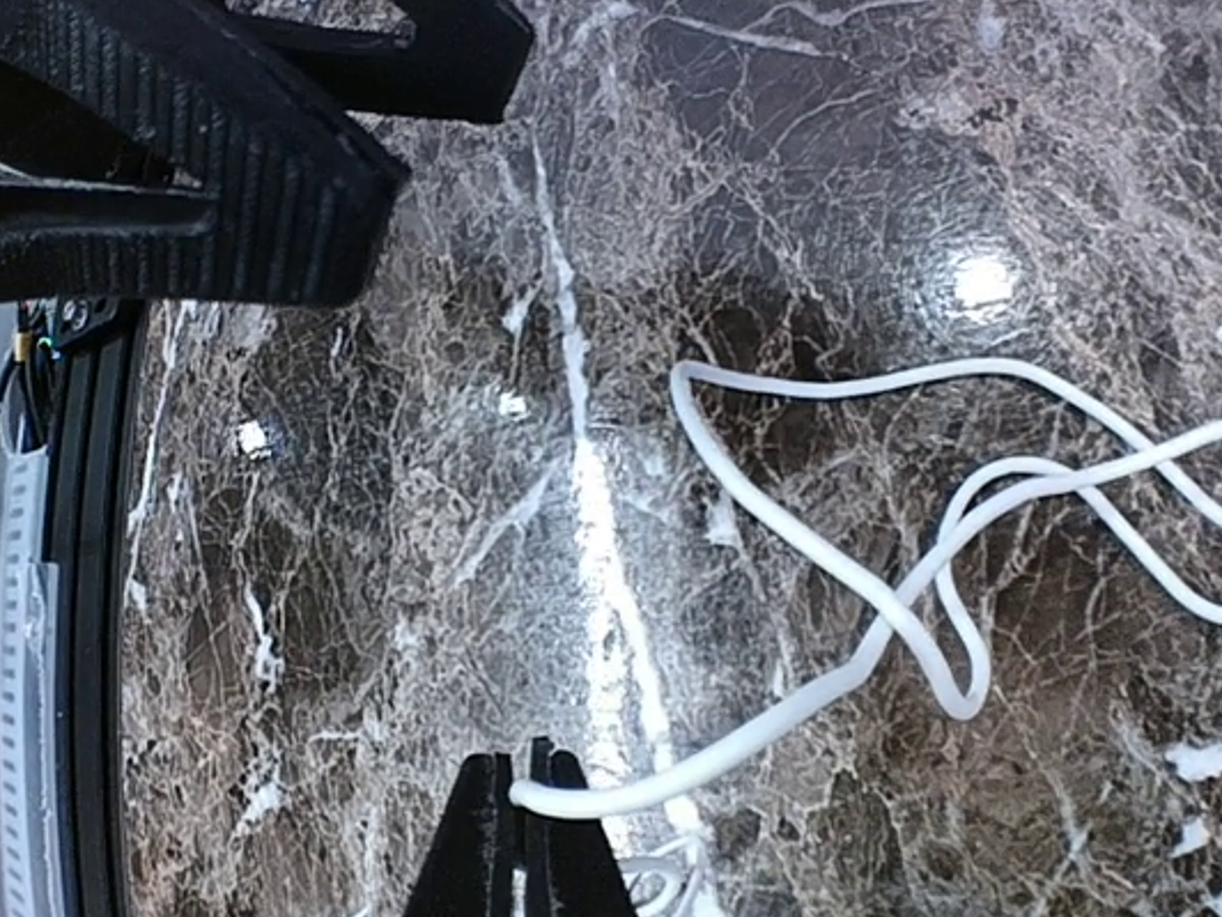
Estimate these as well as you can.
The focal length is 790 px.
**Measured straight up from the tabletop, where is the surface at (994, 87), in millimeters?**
0

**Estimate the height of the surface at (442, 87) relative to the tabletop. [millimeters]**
80

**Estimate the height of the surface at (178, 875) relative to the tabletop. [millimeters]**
0

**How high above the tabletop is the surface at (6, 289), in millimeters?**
120

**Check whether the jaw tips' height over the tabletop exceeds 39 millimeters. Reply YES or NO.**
YES.

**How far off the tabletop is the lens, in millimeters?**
146

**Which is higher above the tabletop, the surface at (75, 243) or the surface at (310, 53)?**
surface at (75, 243)

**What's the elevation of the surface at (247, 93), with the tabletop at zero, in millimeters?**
117

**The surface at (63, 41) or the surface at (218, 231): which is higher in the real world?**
surface at (63, 41)

